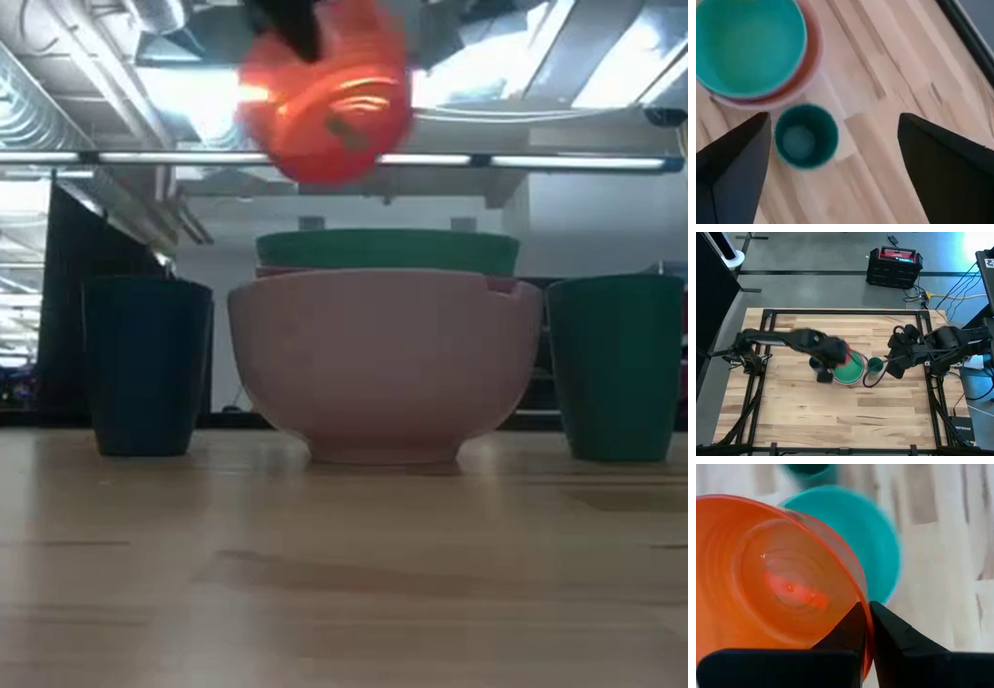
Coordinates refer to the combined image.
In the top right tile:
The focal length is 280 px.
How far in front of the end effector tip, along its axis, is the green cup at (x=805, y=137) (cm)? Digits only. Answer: 26.2
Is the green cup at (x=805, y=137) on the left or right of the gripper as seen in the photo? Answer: left
